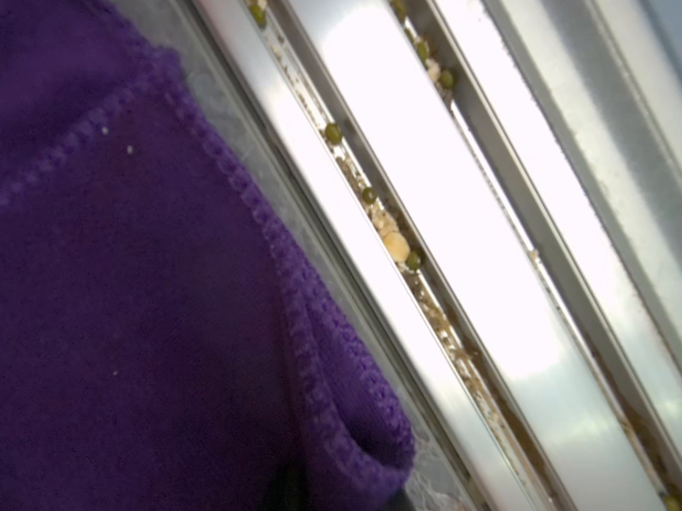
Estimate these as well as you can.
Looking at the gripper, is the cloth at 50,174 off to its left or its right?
left
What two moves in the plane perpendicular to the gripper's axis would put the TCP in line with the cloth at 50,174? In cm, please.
left by 7.0 centimetres; up by 7.1 centimetres
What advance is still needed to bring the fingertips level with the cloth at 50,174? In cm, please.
2.6 centimetres
